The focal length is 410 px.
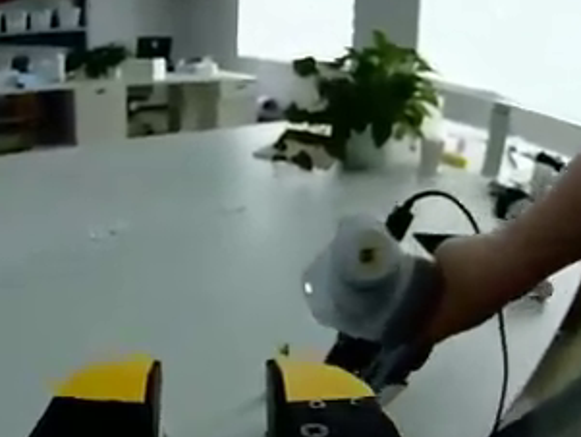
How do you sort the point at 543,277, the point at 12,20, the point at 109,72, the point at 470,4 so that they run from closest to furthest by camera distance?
the point at 543,277, the point at 470,4, the point at 109,72, the point at 12,20

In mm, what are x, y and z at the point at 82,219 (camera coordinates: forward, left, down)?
(663, 369, 7)

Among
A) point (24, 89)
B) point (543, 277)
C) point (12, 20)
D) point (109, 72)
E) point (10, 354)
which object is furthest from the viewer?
point (12, 20)

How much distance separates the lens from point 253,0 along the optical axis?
3.881m

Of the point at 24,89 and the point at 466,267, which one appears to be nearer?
the point at 466,267

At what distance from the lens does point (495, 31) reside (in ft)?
7.149

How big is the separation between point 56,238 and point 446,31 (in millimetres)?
2689

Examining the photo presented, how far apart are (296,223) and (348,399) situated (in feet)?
2.143

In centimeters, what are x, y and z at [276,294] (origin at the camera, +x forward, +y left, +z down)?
(53.4, 1.6, 10.0)

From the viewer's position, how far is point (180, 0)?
4.943 meters

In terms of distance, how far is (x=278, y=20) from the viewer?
3.660 m

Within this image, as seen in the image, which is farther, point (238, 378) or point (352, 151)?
point (352, 151)

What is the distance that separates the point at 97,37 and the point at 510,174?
16.688 feet

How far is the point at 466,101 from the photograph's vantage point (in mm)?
2435

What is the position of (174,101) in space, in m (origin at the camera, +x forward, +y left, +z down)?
(3.926, 1.161, -1.190)

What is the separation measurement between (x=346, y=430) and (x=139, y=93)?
4779 millimetres

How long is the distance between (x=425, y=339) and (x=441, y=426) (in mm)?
155

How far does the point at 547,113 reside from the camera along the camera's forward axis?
206.6 centimetres

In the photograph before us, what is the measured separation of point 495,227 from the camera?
31.75 inches

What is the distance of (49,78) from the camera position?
272.0 centimetres

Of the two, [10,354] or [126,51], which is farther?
[126,51]

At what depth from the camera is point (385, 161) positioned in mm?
1129

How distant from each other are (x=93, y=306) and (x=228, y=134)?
3.167 feet
